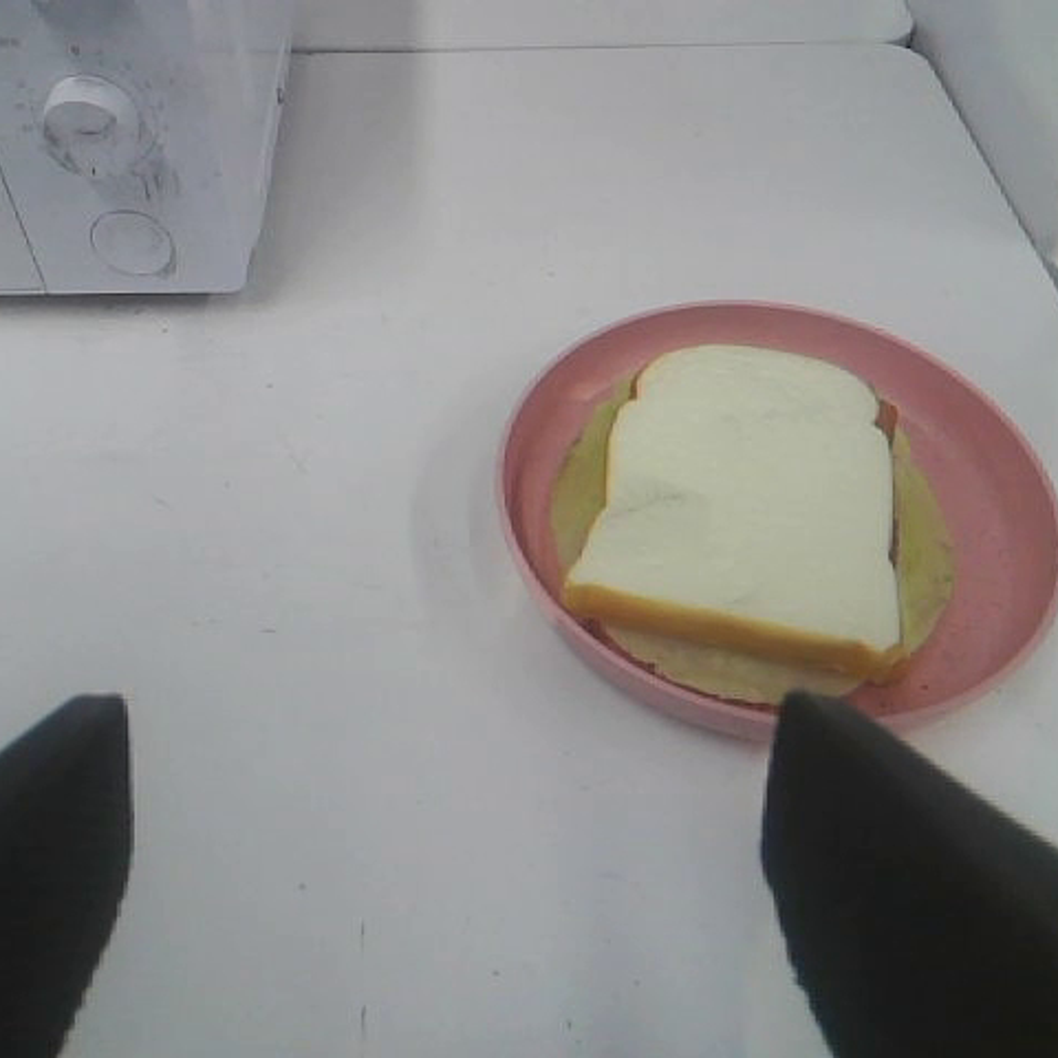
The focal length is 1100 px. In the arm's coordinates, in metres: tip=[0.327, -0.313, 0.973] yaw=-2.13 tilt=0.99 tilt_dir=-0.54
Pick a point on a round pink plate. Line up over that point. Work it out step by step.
Round pink plate: pixel (1003, 472)
Where the gripper would land: below the image
Offset right in the image ≈ 0.218 m
Offset up in the image ≈ 0.215 m
Image right, in the arm's axes = (cos(yaw), sin(yaw)) = (cos(-2.13), sin(-2.13)) = (-0.531, -0.848)
Image up, in the arm's axes = (-sin(yaw), cos(yaw)) = (0.848, -0.531)
Move = offset right × image right + offset up × image up = 0.218 × (-0.531, -0.848) + 0.215 × (0.848, -0.531) = (0.067, -0.299) m
Goal = tip + move = (0.327, -0.313) + (0.067, -0.299) = (0.394, -0.612) m
Distance to move = √(0.067² + (-0.299)²) = 0.306 m
Lined up to begin with (within 0.02 m)? 0.306 ≥ 0.02, so no
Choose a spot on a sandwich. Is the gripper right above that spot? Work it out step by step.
Sandwich: pixel (750, 503)
Where the gripper would land: below the image
Offset right in the image ≈ 0.106 m
Offset up in the image ≈ 0.179 m
Image right, in the arm's axes = (cos(yaw), sin(yaw)) = (cos(-2.13), sin(-2.13)) = (-0.531, -0.848)
Image up, in the arm's axes = (-sin(yaw), cos(yaw)) = (0.848, -0.531)
Move = offset right × image right + offset up × image up = 0.106 × (-0.531, -0.848) + 0.179 × (0.848, -0.531) = (0.096, -0.185) m
Goal = tip + move = (0.327, -0.313) + (0.096, -0.185) = (0.423, -0.498) m
Distance to move = √(0.096² + (-0.185)²) = 0.208 m
Lined up (within 0.02 m)? 0.208 ≥ 0.02, so no
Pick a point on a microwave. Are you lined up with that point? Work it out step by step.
Microwave: pixel (14, 133)
Where the gripper would land: below the image
Offset right in the image ≈ -0.177 m
Offset up in the image ≈ 0.338 m
Image right, in the arm's axes = (cos(yaw), sin(yaw)) = (cos(-2.13), sin(-2.13)) = (-0.531, -0.848)
Image up, in the arm's axes = (-sin(yaw), cos(yaw)) = (0.848, -0.531)
Move = offset right × image right + offset up × image up = -0.177 × (-0.531, -0.848) + 0.338 × (0.848, -0.531) = (0.381, -0.029) m
Goal = tip + move = (0.327, -0.313) + (0.381, -0.029) = (0.708, -0.342) m
Distance to move = √(0.381² + (-0.029)²) = 0.382 m
Lined up (within 0.02 m)? 0.382 ≥ 0.02, so no
